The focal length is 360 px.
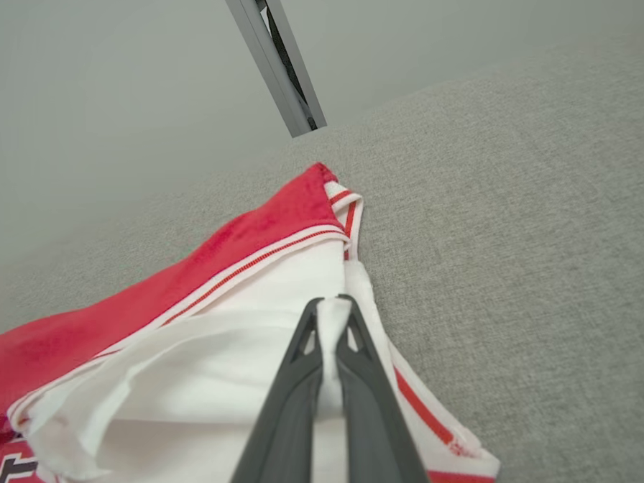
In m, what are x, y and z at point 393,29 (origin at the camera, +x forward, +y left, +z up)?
(0.495, -0.100, 0.295)

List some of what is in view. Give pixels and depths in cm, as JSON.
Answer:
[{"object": "white sleeve fabric", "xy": [333, 320], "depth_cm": 8.6}]

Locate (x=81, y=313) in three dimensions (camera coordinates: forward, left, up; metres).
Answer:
(0.196, 0.132, -0.040)

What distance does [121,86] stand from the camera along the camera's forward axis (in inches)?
21.04

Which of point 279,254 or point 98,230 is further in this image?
point 98,230

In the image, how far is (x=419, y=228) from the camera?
17.1 cm

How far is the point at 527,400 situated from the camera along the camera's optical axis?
105 mm

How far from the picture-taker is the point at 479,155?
19.7cm

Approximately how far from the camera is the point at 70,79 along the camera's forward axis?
52.5 centimetres

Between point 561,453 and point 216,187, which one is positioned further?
point 216,187

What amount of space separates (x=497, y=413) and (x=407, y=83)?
53.1 cm

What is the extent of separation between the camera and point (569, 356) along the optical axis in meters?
0.110

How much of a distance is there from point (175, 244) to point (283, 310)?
0.440 ft

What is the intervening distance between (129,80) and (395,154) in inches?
19.08

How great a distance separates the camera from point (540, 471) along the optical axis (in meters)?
0.093

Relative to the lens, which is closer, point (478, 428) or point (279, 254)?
point (478, 428)

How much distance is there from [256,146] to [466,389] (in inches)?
21.90

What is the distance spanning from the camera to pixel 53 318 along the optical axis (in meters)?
0.202
